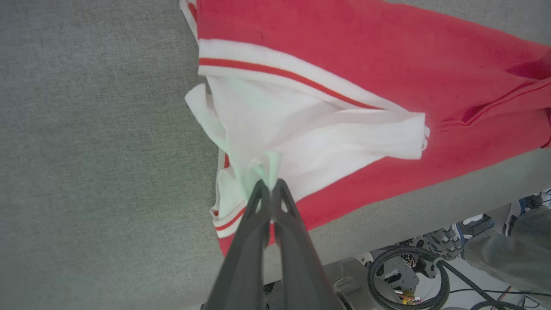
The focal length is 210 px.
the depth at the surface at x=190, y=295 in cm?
18.6 cm
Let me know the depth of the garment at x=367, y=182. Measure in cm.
18.5 cm
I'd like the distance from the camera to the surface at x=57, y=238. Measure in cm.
14.0 cm
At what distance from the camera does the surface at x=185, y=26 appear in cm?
12.9 cm
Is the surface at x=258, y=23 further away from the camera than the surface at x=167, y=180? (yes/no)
No
